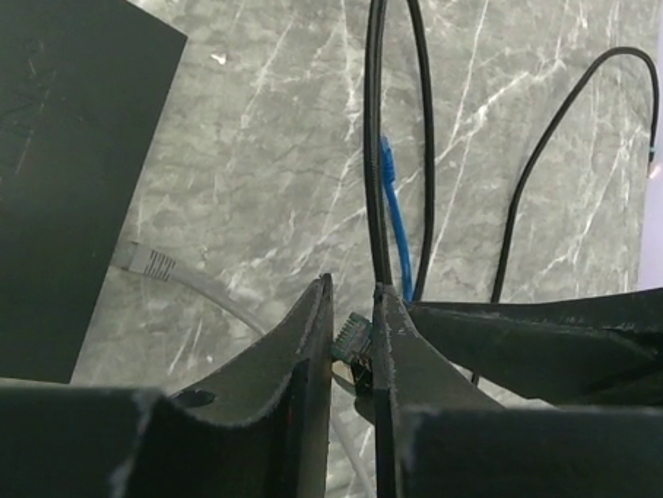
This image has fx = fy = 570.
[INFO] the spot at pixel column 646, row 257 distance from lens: 0.708 m
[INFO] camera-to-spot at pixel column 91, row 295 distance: 0.245 m
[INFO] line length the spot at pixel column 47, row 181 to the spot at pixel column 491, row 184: 0.339 m
